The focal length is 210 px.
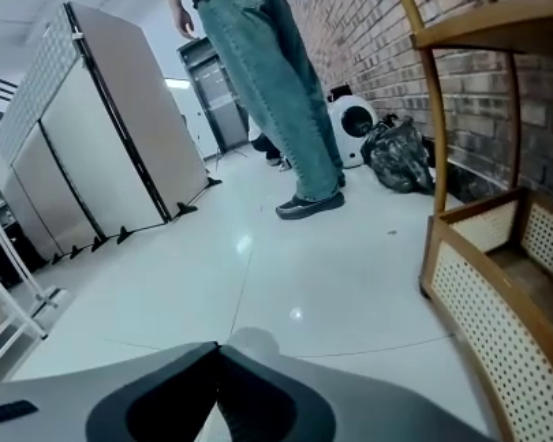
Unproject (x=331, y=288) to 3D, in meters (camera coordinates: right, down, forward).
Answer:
(0.139, 0.163, 0.502)

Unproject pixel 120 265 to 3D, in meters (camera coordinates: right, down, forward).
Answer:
(-0.870, 0.244, 0.928)

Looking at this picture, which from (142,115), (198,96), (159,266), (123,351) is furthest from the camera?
(198,96)

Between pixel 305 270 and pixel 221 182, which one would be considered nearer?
pixel 305 270

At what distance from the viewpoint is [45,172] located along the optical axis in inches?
45.10

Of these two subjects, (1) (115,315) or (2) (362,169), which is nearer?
(1) (115,315)

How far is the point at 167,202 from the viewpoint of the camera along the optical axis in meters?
1.280

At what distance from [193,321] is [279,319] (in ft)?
0.791

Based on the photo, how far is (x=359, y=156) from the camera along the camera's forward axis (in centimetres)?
117.3

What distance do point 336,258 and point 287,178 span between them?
955 mm

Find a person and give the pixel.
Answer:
(247, 48)

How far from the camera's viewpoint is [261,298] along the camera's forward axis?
0.524 m

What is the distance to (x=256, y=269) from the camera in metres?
0.640

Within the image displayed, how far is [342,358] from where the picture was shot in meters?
0.342

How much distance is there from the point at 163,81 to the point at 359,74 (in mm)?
1601

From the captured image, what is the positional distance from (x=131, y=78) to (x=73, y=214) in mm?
1358

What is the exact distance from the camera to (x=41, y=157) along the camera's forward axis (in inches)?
42.44

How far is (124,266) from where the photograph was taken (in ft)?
2.925
